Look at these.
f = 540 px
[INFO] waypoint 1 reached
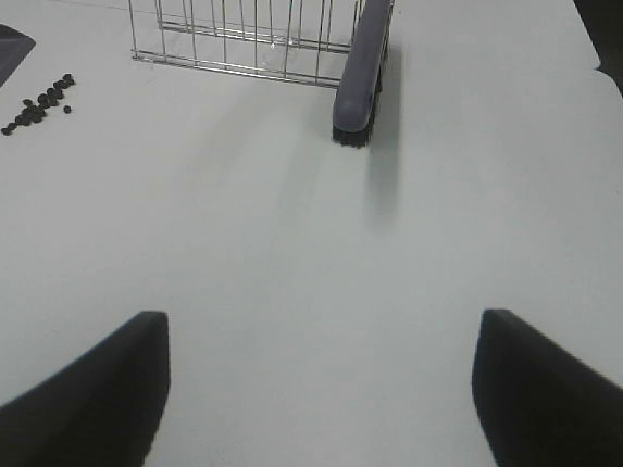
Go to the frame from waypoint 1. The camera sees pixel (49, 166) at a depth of twenty inches.
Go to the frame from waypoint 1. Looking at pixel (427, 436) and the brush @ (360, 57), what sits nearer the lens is pixel (427, 436).
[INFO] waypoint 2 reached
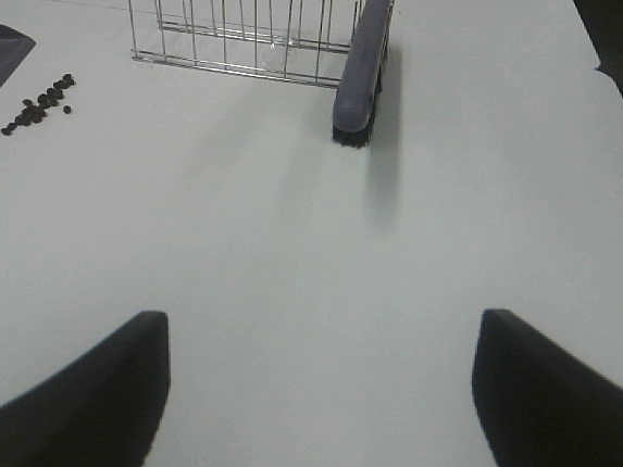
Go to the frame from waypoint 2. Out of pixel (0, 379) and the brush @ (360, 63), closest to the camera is pixel (0, 379).
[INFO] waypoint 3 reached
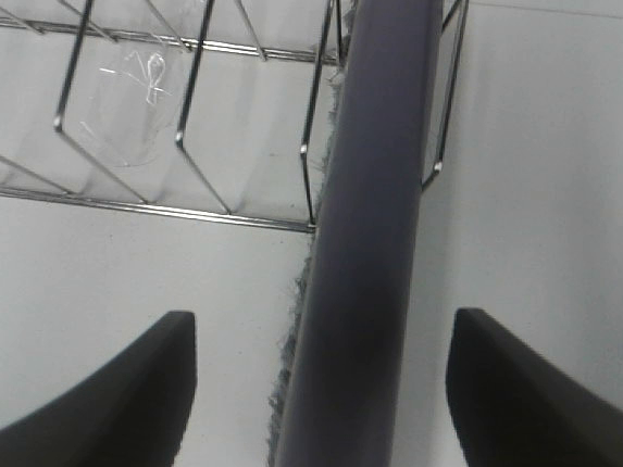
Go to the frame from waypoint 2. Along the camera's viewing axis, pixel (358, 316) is seventeen inches out.
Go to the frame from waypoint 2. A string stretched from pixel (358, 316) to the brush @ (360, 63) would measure ten inches.
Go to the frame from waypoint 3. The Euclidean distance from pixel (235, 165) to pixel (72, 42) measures four inches.
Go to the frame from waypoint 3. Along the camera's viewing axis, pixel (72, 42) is eleven inches out.
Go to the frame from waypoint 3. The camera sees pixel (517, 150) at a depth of eleven inches.
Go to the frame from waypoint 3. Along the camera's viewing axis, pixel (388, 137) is seven inches out.
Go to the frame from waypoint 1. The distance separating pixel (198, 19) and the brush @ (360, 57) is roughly twelve inches.
